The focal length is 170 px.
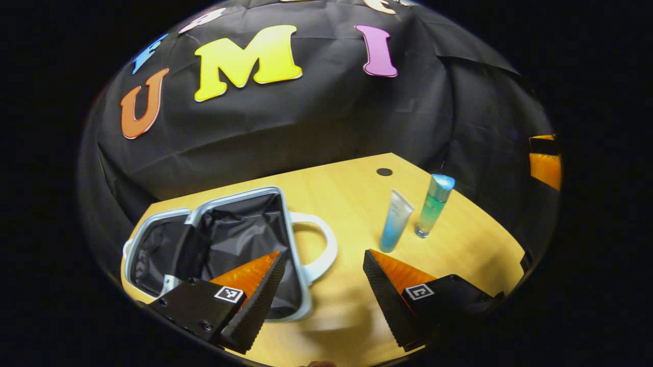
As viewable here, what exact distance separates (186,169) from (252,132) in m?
0.299

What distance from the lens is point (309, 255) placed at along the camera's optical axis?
0.275 m

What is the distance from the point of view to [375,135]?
22.85 inches

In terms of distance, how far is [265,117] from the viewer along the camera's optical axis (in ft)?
1.421

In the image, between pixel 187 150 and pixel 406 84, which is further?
pixel 406 84

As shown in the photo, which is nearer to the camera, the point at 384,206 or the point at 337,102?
the point at 384,206

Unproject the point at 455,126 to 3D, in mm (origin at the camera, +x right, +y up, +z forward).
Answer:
(605, 318, 526)

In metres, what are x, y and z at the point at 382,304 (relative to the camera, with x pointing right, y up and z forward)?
(0.040, -0.092, 0.079)

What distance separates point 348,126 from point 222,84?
1.504 ft

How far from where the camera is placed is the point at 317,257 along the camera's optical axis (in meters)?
0.270

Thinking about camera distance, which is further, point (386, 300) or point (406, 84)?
point (406, 84)

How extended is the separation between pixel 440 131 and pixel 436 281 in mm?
759

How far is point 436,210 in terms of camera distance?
226mm

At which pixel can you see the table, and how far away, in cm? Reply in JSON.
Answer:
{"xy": [351, 204], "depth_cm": 39.2}

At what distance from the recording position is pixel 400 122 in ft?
1.849

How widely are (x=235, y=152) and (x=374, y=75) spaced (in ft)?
1.853

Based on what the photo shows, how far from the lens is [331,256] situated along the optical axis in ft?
0.751

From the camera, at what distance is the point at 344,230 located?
12.66 inches

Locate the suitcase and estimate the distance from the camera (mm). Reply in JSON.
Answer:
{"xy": [224, 240], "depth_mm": 282}
